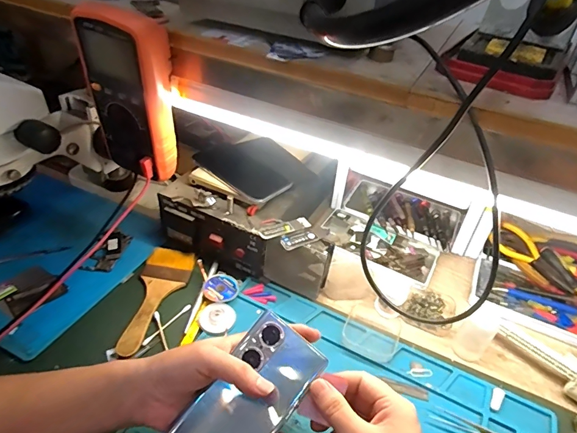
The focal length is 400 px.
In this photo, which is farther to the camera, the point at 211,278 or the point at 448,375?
the point at 211,278

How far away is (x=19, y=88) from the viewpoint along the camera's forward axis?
0.41 metres

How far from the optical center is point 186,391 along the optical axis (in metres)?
0.33

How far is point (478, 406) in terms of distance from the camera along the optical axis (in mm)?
417

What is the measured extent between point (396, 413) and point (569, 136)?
243 mm

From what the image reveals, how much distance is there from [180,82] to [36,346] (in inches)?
12.80

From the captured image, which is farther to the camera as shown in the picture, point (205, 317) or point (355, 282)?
point (355, 282)

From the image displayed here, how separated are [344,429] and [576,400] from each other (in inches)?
11.75

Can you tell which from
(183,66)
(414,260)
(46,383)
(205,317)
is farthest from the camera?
(414,260)

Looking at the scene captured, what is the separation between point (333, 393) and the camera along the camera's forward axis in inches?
12.99

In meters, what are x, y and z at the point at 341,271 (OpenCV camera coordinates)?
(0.073, 0.076, 0.550)

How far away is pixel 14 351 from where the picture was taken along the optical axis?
0.42 m

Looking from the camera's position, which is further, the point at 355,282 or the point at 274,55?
the point at 355,282

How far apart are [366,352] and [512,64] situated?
324 mm

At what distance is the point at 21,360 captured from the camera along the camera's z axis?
1.370ft

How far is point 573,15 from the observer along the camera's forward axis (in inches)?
13.71

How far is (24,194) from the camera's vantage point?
1.971 ft

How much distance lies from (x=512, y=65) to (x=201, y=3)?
28.7cm

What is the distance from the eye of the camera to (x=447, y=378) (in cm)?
44.1

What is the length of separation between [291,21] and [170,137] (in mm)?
182

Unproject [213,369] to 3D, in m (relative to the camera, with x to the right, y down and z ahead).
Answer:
(-0.061, 0.124, 0.322)

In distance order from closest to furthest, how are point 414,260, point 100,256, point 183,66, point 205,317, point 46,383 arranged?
point 46,383 → point 183,66 → point 205,317 → point 100,256 → point 414,260

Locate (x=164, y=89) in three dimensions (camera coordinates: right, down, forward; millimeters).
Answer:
(-128, -131, 410)
